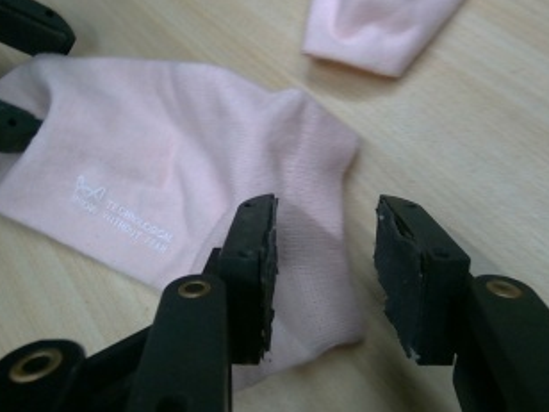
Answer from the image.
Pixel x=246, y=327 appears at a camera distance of 0.07 m.
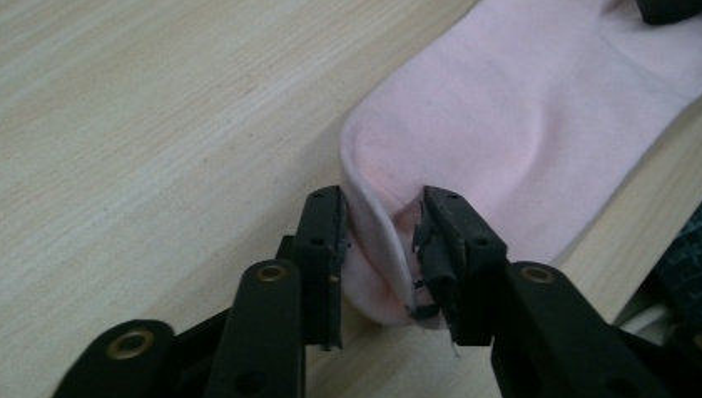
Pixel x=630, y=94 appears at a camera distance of 0.13 m.
